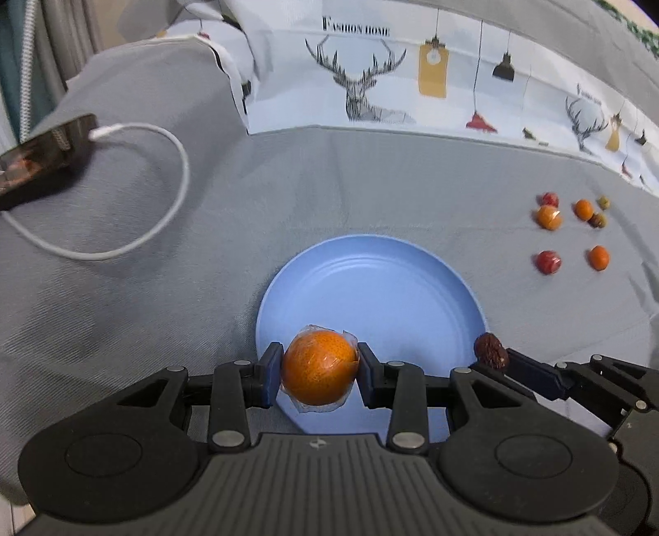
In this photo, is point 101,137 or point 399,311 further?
point 399,311

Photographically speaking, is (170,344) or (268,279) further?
(268,279)

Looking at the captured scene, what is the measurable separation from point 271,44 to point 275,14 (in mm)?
62

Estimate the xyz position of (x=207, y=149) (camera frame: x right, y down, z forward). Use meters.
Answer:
(-0.123, -0.138, 0.299)

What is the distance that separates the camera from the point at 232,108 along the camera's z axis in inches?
14.28

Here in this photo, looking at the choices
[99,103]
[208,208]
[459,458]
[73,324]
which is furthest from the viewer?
[208,208]

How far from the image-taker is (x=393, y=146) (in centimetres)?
43.4

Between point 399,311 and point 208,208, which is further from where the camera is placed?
point 208,208

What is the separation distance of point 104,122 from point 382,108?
467mm

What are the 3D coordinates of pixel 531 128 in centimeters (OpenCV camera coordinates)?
(48.0, -33.6, 51.8)

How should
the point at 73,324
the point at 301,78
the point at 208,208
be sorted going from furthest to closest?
the point at 301,78, the point at 208,208, the point at 73,324

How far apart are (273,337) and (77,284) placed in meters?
0.15

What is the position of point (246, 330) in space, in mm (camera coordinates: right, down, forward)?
(-61, 45, 245)

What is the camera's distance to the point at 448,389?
0.09 metres

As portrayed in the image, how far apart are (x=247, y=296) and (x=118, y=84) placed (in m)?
0.24

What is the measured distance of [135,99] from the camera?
19.7 centimetres

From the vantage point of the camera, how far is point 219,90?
316 millimetres

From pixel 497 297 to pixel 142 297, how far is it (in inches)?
13.10

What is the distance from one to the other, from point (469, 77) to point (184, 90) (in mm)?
540

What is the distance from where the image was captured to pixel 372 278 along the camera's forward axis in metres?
0.29

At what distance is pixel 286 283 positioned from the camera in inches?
10.38

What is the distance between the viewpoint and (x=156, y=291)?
7.70 inches

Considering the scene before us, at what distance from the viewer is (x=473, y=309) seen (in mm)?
259
